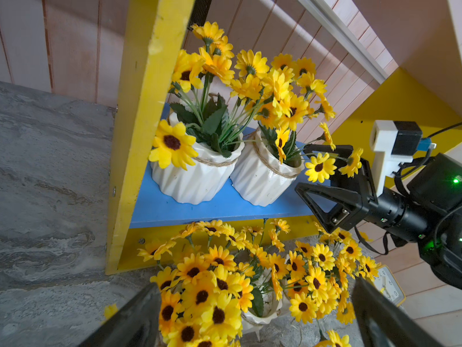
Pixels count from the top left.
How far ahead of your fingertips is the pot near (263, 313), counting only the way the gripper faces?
about 105 millimeters
